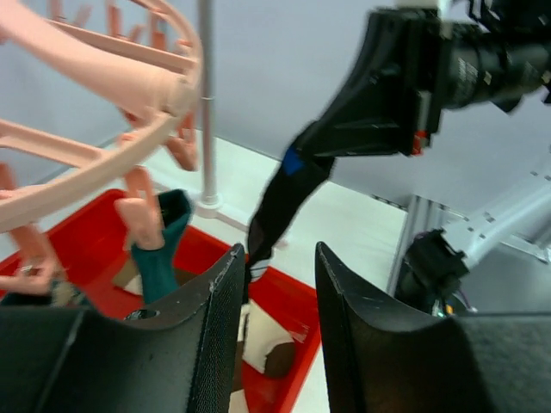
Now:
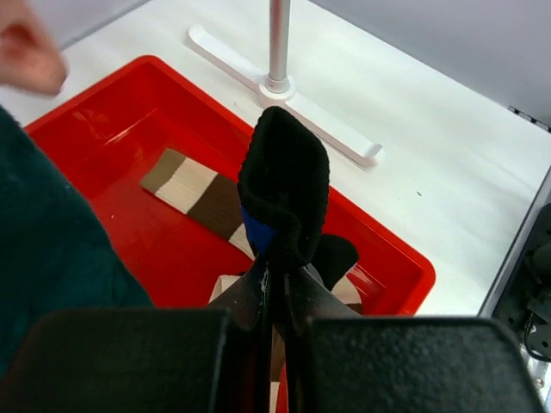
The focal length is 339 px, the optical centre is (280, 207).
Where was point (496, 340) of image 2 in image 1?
on the gripper
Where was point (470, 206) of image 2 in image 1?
[356, 263]
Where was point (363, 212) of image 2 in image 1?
[281, 273]
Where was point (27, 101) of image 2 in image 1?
[4, 233]
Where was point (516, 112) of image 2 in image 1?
[377, 198]
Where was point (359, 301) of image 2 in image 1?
[292, 340]
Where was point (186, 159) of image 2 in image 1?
hidden
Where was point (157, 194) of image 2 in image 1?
[125, 287]
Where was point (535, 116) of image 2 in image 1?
[390, 199]
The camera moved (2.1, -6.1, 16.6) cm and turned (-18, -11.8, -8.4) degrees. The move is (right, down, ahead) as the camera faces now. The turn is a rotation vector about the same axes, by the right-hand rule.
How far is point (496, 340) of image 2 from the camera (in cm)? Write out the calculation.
Match in image 1: it moves with the camera, so can't triangulate
Depth by eye ≈ 3.2 cm
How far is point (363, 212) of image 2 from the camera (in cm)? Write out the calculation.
Match in image 1: (281, 273)
Lens distortion: small
With the camera's turn undone = (281, 273) rotated by (18, 11.8, 8.4) degrees = (350, 170)
Shift in y = 170 - 212 = -42 px
Pixels from centre = 170 - 207 = -37 px
Depth = (focal length · move down - pixels from centre · move ahead) / shift = (339 · (-6.1) - (-37) · 16.6) / (-42) = (-2067.9 - (-614.2)) / (-42) = -1453.7 / (-42) = 34.6 cm
